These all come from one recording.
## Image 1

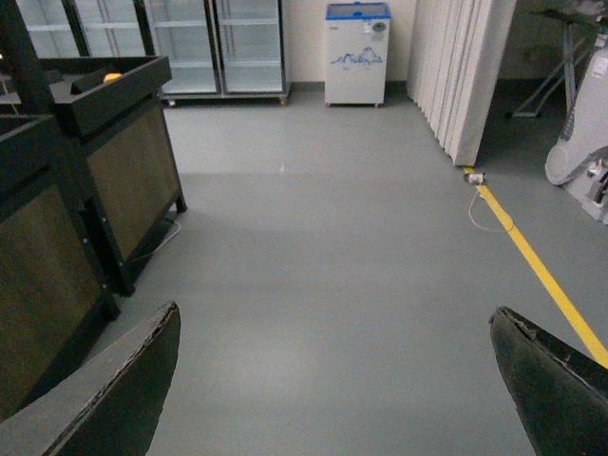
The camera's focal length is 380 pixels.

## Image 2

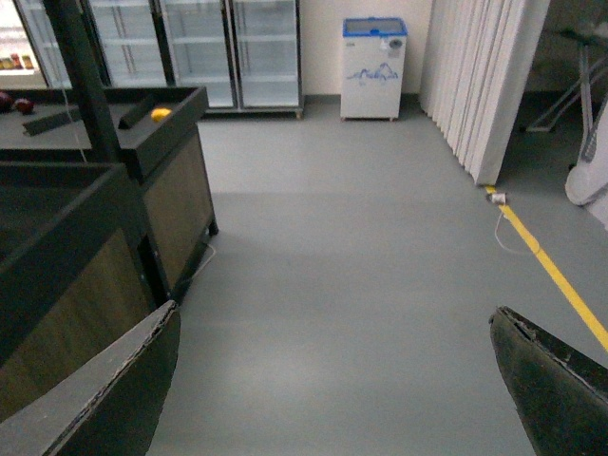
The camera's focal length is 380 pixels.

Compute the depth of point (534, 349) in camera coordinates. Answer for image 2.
8.2 centimetres
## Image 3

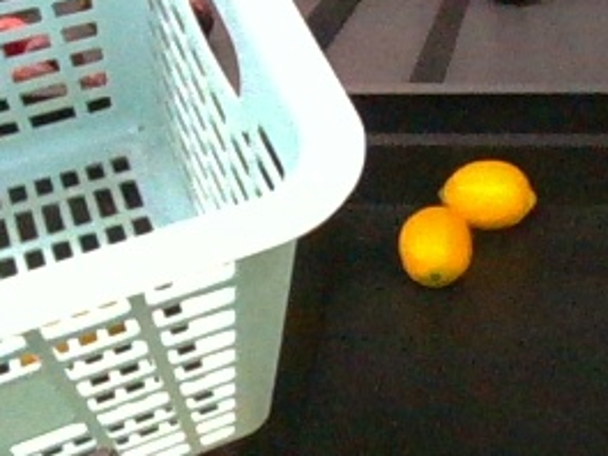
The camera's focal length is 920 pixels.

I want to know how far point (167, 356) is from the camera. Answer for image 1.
9.0 centimetres
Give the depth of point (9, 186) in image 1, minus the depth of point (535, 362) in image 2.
77.1 centimetres
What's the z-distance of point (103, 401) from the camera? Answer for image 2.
6.7 centimetres
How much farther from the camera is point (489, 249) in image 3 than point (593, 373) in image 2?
76.3 centimetres
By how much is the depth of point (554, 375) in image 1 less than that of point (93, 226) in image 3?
47.9 centimetres
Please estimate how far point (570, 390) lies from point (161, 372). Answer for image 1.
8.6 centimetres
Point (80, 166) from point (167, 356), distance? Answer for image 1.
119.7 centimetres
